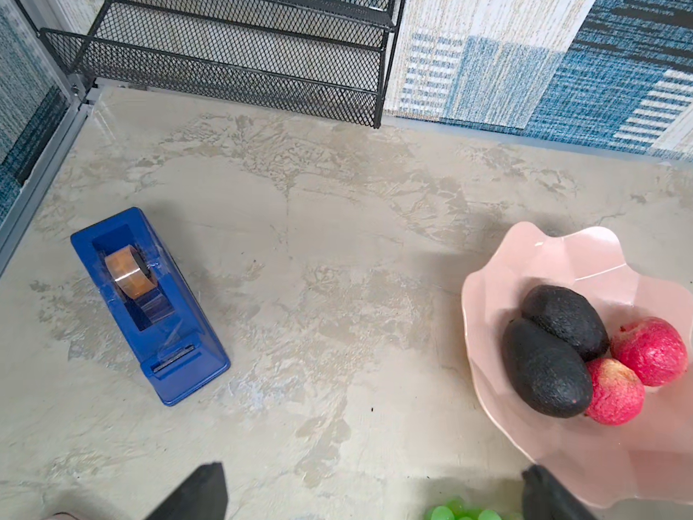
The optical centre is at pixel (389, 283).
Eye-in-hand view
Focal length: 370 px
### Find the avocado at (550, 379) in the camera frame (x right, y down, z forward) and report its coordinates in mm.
(154, 83, 318)

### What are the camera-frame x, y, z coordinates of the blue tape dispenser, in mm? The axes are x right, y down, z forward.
(-191, -5, 294)

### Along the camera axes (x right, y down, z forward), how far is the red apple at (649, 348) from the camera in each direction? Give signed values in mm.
(251, 61, 334)

